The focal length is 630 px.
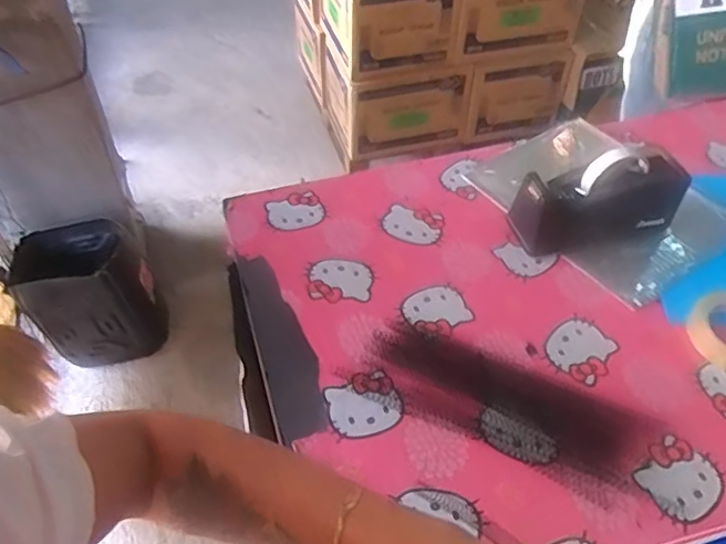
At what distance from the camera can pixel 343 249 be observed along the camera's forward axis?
836 millimetres

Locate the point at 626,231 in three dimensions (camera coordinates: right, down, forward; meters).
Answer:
(0.346, -0.053, 0.834)

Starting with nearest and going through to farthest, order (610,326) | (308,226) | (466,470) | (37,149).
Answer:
(466,470)
(610,326)
(308,226)
(37,149)

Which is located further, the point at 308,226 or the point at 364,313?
the point at 308,226

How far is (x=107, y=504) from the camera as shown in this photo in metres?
0.39

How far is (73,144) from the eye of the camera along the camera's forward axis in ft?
4.99

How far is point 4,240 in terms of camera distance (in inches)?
64.52

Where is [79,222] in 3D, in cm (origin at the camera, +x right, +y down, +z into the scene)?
(-75.9, -13.2, 166.7)

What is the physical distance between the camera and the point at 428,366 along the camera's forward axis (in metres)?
0.70

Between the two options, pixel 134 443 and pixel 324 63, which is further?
pixel 324 63

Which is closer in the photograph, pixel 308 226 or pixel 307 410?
pixel 307 410

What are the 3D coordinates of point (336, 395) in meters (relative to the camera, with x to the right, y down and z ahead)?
(-0.028, 0.133, 0.678)

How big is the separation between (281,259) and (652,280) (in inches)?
18.65

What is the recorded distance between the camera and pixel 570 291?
78.3cm

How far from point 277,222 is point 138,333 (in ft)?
3.34

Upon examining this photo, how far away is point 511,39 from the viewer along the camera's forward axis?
7.042 feet

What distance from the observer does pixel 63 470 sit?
1.026 feet

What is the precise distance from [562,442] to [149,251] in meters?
1.53

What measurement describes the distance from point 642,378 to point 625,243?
0.702ft

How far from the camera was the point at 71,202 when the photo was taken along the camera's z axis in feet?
5.34

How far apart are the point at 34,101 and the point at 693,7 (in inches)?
52.41

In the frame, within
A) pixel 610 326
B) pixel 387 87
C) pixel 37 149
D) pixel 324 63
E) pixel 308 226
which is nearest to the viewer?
pixel 610 326

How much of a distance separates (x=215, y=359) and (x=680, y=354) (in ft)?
5.07
